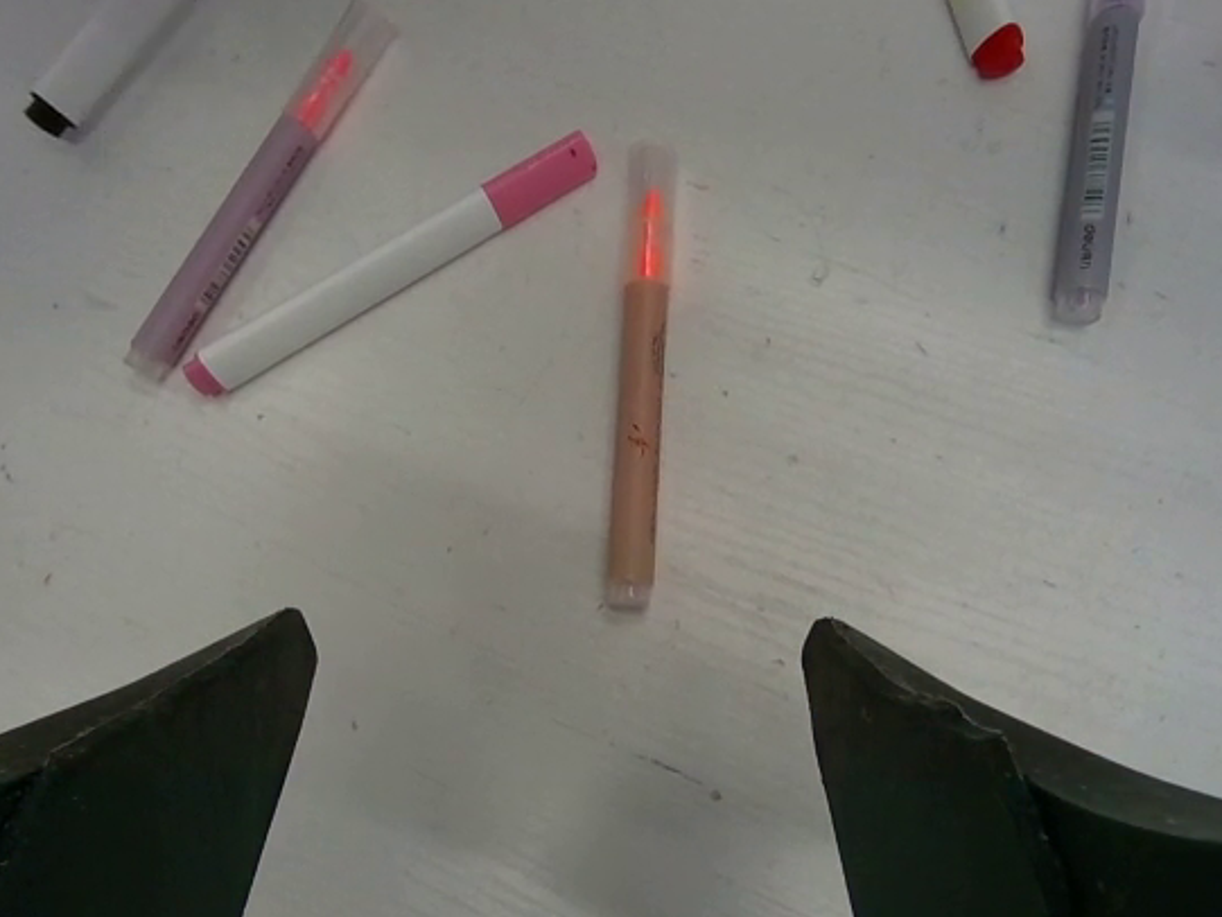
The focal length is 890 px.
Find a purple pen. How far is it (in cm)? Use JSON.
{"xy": [362, 32], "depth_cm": 24.6}
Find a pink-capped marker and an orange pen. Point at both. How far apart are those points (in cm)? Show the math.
Pink-capped marker: at (563, 166), depth ≈ 23.0 cm
Orange pen: at (653, 166), depth ≈ 22.8 cm
Gap across the image ≈ 2.3 cm
Depth gap = 23.0 − 22.8 = 0.2 cm
Total distance = √(gap across the image² + depth gap²) = √(2.3² + 0.2²) = 2.3 cm
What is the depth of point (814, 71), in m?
0.235
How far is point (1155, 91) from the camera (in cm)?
22.3
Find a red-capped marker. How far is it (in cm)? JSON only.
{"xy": [994, 64], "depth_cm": 22.5}
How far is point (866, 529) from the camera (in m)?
0.213
